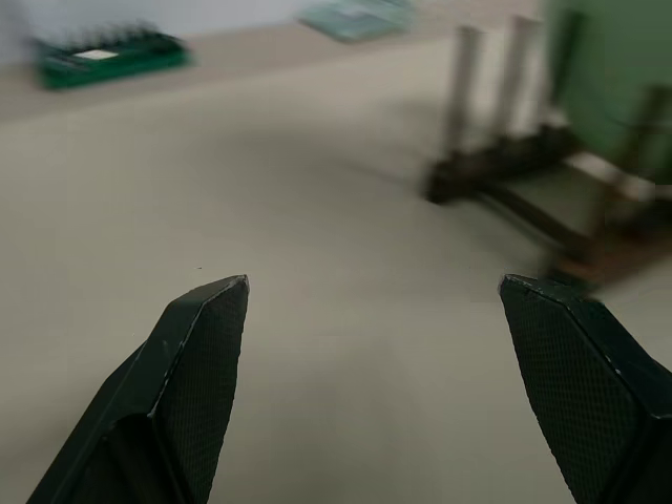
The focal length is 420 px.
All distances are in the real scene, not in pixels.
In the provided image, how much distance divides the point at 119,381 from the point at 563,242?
207 mm

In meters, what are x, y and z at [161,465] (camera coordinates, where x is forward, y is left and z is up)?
(0.061, 0.026, -0.031)

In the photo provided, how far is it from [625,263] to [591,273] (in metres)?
0.02

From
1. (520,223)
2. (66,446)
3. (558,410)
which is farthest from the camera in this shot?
(520,223)

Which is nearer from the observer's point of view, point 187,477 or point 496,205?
point 187,477

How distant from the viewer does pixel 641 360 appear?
63 millimetres

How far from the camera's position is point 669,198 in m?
0.23

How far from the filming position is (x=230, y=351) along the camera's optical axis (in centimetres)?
8.7

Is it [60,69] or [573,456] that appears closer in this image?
[573,456]

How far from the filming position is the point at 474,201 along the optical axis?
10.03 inches

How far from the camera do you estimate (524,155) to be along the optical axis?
27.6cm

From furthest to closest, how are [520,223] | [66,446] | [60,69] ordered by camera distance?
1. [60,69]
2. [520,223]
3. [66,446]

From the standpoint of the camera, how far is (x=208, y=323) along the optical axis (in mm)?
76

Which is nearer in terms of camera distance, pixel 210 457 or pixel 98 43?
pixel 210 457

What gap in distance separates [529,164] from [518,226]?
2.59 inches

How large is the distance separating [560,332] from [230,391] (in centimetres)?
6.5

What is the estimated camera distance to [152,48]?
0.49 metres

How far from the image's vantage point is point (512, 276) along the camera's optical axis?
99 millimetres

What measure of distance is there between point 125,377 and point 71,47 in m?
0.59

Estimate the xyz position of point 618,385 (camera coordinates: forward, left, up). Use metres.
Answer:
(0.061, -0.042, -0.020)

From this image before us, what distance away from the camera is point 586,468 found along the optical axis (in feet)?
0.22

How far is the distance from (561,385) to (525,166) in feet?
0.77

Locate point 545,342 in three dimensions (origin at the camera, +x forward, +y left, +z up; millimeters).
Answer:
(81, -41, -17)
